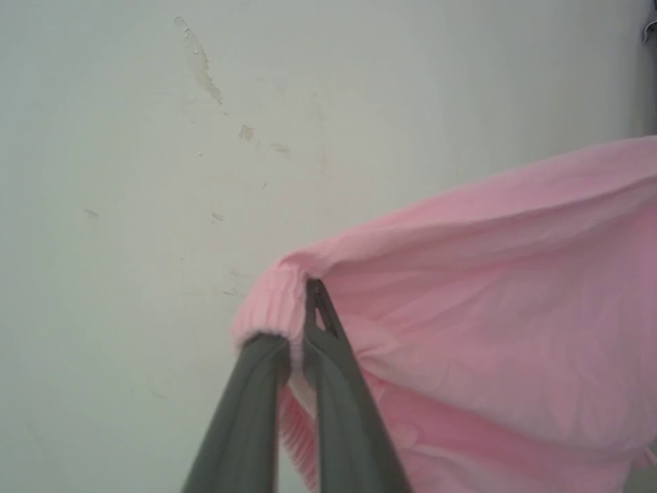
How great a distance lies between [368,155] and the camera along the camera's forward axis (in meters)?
0.45

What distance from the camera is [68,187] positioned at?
1.119 feet

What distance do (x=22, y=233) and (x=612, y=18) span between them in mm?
810

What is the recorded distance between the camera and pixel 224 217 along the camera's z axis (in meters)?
0.40

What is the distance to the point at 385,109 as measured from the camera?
445 millimetres

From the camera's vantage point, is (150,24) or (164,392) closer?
(150,24)

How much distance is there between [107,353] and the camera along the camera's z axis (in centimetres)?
37.1

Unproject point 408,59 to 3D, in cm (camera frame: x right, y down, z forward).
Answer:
(10.2, -24.2, 44.8)

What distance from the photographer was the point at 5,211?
0.32 m

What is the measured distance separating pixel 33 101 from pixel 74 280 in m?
0.19

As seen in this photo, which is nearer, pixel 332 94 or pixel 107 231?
pixel 107 231

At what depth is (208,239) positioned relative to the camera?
0.40 metres

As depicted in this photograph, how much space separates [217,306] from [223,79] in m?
0.27

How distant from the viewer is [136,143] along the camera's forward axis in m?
0.36

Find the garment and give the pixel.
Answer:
(522, 329)

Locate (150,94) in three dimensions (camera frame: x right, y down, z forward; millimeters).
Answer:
(-194, -166, 357)

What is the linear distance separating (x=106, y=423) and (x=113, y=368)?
7.0 centimetres
